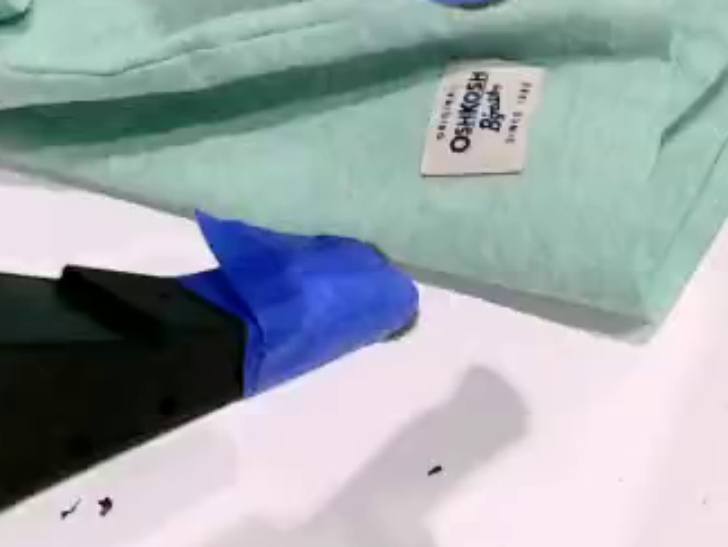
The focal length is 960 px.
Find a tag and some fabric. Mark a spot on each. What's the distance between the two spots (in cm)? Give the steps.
Tag: at (482, 126), depth ≈ 16.7 cm
Fabric: at (670, 52), depth ≈ 16.5 cm
Difference in the image plane ≈ 3.5 cm
Depth difference = 16.7 - 16.5 = 0.2 cm
Straight-line distance = √(difference in the image plane² + depth difference²) = √(3.5² + 0.2²) = 3.5 cm
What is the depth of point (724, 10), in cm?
16.8
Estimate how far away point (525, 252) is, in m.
0.162
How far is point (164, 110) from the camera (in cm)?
18.0
